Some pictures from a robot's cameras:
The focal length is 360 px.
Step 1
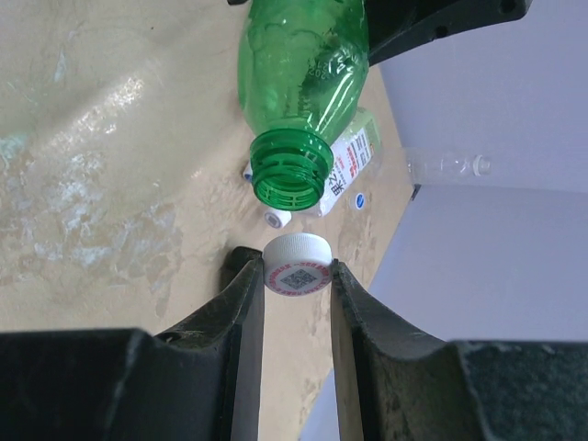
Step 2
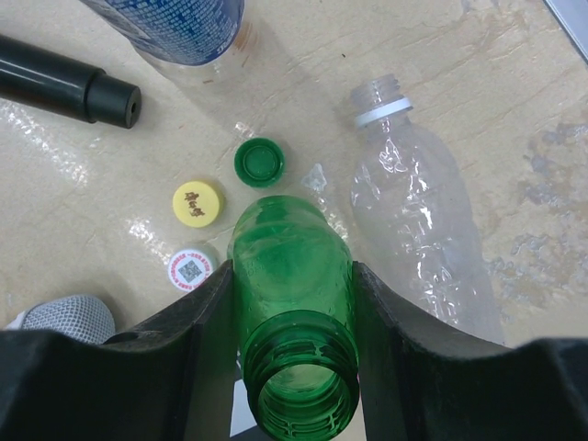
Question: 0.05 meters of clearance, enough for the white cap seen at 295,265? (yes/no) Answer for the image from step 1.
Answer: Yes

